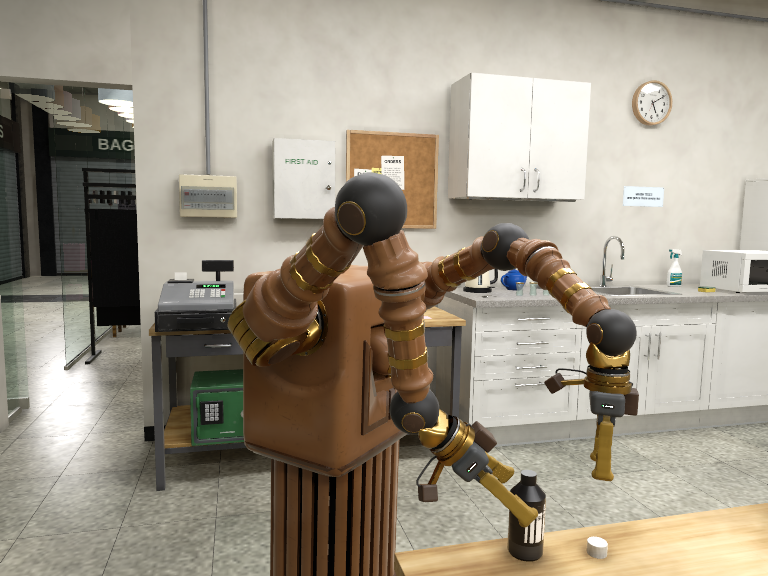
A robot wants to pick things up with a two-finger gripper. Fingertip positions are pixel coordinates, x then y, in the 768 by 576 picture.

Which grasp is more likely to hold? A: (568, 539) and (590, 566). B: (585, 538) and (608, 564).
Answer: B

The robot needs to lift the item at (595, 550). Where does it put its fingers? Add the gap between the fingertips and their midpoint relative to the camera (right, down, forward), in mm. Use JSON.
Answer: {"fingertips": [[580, 547], [614, 555]], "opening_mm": 52, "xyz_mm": [344, 425, 915]}

